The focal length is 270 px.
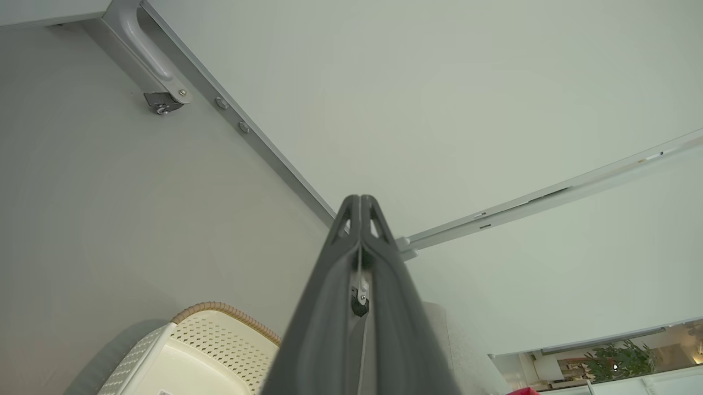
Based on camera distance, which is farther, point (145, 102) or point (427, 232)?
point (427, 232)

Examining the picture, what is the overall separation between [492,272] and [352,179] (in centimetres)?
61.3

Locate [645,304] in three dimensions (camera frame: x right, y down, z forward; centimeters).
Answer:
(112.9, 44.0, 97.0)

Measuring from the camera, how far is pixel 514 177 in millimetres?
708

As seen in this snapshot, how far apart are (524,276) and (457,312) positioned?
1.051 ft

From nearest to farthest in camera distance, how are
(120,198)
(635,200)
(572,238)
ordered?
(120,198), (635,200), (572,238)

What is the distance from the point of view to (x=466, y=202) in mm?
775

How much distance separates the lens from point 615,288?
927 mm

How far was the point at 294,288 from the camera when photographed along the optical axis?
0.683 meters

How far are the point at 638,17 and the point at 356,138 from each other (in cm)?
59.7

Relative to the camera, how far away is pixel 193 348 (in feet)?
1.310

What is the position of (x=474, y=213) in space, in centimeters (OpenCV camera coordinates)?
(36.3, 6.7, 79.5)

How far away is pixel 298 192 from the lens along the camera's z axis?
2.773 ft

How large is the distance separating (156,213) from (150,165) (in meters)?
0.096

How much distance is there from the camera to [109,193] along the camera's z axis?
1.384 ft

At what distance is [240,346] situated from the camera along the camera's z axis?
1.346ft

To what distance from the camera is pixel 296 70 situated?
0.593 metres

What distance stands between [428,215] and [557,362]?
196.66 inches

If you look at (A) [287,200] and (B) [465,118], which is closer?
(B) [465,118]

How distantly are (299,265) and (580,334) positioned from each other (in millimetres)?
1286

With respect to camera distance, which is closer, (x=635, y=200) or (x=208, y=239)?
(x=208, y=239)

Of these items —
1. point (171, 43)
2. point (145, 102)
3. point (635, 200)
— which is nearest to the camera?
point (145, 102)

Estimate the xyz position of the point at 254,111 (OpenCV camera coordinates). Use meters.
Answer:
(-0.242, -0.197, 0.665)
